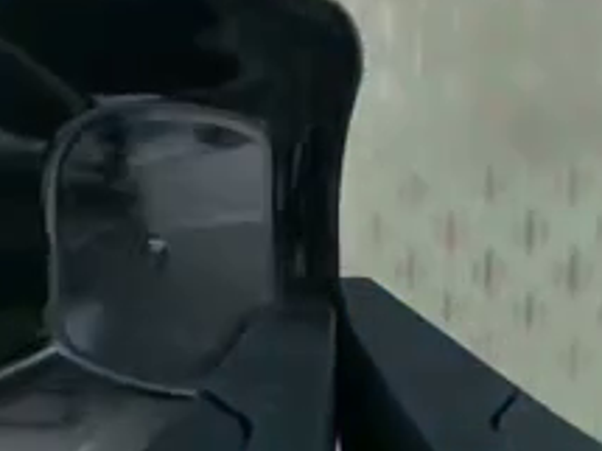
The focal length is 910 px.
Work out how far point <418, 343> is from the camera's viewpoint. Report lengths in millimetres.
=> 86 mm
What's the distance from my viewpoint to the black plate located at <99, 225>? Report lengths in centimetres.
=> 12.2 cm
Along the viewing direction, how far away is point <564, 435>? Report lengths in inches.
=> 2.7 in
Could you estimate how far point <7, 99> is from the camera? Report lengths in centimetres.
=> 11.9 cm
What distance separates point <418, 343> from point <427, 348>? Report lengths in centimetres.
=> 0.1 cm
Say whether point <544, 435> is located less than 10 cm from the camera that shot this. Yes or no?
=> Yes
